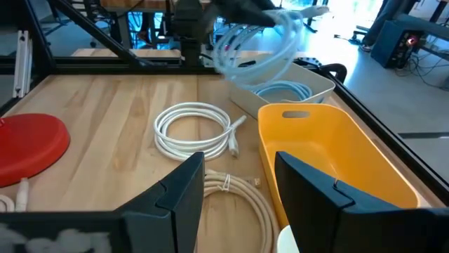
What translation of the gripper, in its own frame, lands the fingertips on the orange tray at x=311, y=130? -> 5.5 inches to the right, 3.6 inches down and 10.7 inches forward.
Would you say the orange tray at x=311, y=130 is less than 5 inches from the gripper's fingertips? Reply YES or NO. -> NO.
